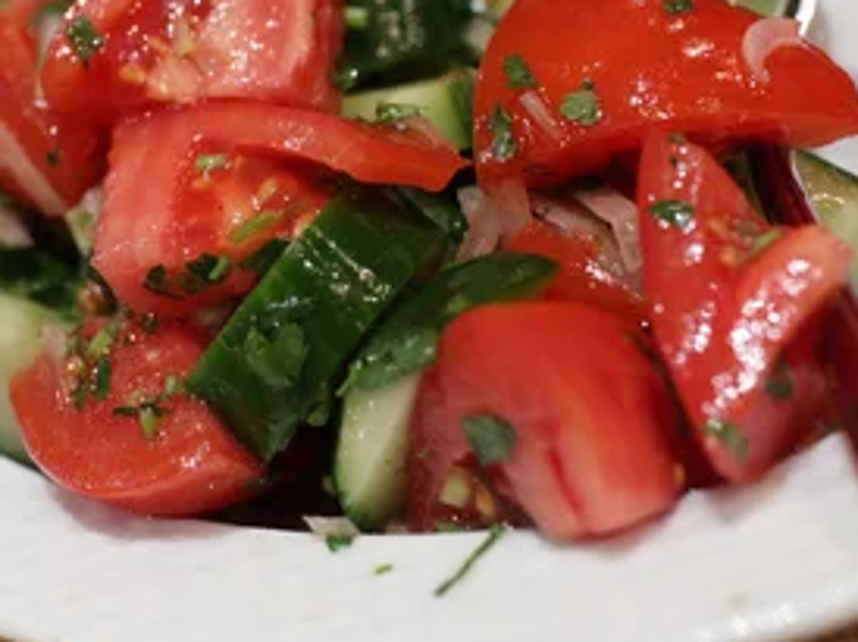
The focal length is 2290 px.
the chopped tomato piece at (640,76) ↔ the cucumber slice with green skin at (308,314) distance ... 60 mm
the spot at pixel (521,211) / the spot at pixel (86,48) distance ... 75 mm
the cucumber slice with green skin at (308,314) camera depth ... 336 mm
nearest to cam (the spot at pixel (23,248)|the chopped tomato piece at (640,76)) ... the chopped tomato piece at (640,76)
camera depth of the spot at pixel (86,48) ... 366 mm
distance from camera to the spot at pixel (424,480) ... 335 mm
the spot at pixel (521,211) camera range ... 345 mm
